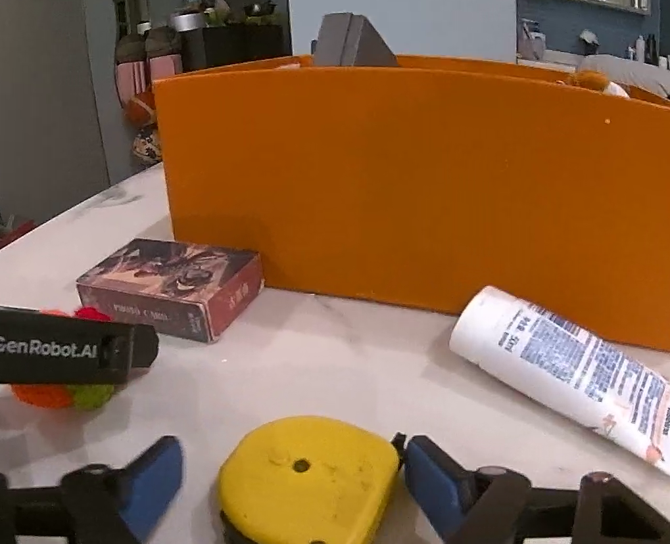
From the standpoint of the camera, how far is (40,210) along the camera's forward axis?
6.883 feet

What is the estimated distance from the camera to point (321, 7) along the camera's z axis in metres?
1.814

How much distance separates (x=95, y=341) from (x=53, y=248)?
0.257 metres

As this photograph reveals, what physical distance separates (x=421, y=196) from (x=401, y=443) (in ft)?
0.368

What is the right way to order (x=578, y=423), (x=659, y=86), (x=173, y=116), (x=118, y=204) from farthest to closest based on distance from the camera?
(x=659, y=86) > (x=118, y=204) > (x=173, y=116) > (x=578, y=423)

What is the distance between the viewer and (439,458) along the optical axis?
11.2 centimetres

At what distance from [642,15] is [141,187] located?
247.7 cm

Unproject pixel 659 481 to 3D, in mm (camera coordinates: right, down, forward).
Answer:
(122, 72, 141)

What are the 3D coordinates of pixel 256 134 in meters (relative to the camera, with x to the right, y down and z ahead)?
(-0.036, -0.067, 0.229)

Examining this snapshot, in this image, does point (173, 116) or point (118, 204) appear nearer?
point (173, 116)

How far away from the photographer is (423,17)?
5.664ft

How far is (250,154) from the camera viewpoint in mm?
235

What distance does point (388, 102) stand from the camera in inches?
8.00

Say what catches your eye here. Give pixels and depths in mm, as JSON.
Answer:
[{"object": "white tube", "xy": [567, 372], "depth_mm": 170}, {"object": "big orange box", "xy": [435, 182], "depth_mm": 213}, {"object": "yellow tape measure", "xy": [310, 490], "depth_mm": 127}]

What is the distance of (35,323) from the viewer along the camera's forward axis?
11.5 cm

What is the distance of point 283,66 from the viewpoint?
383mm

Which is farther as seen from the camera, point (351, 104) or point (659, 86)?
point (659, 86)

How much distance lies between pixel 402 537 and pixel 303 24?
206.9 centimetres
